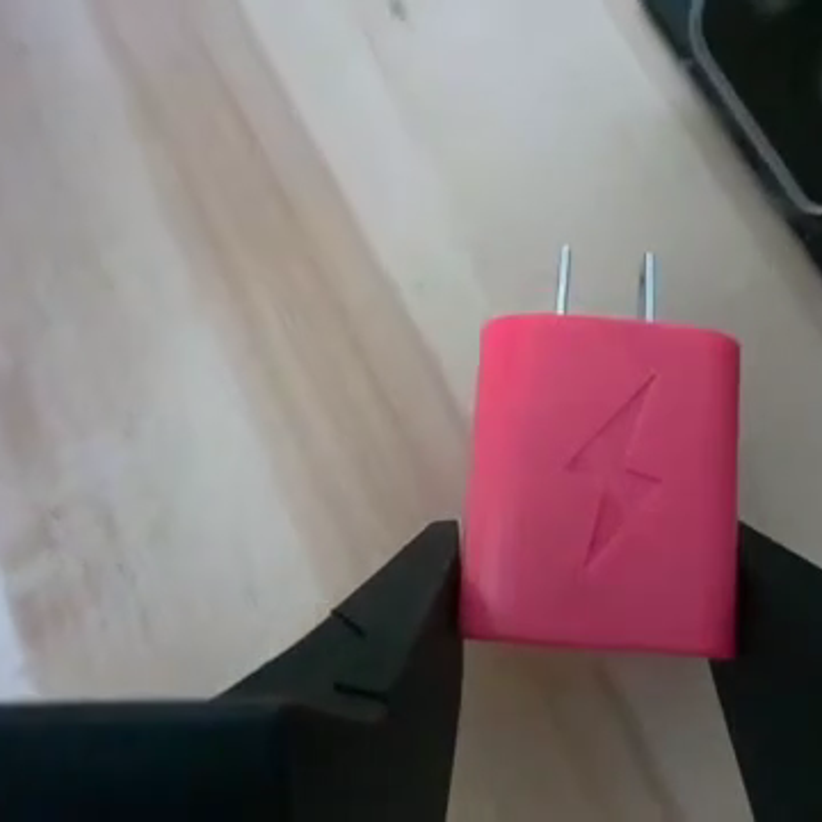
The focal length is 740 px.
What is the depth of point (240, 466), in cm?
10.9
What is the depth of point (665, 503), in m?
0.082
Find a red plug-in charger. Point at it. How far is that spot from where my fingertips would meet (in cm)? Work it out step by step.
Where the fingertips would meet: pixel (591, 546), depth ≈ 11.0 cm
Red plug-in charger: pixel (599, 562), depth ≈ 8.1 cm
Ahead = object depth - fingertip depth = 8.1 - 11.0 = -2.9 cm
Right of the fingertips ≈ -0.2 cm
Down from the fingertips ≈ -0.3 cm
Total distance = sqrt(ahead^2 + right^2 + down^2) = sqrt((-2.9)^2 + (-0.2)^2 + (-0.3)^2) = 2.9 cm
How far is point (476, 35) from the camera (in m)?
0.129
